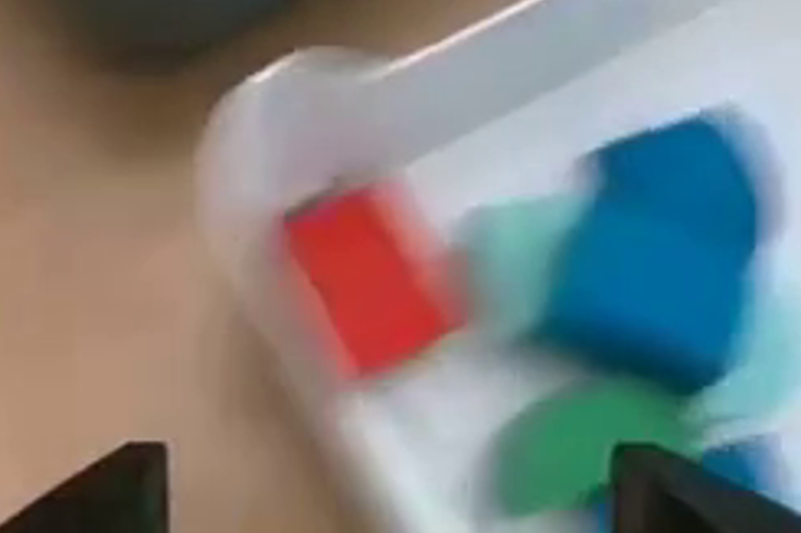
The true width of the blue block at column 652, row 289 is 39mm.
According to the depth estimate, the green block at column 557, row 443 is 224mm from the camera.
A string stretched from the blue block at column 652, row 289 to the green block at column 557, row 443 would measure 38mm.
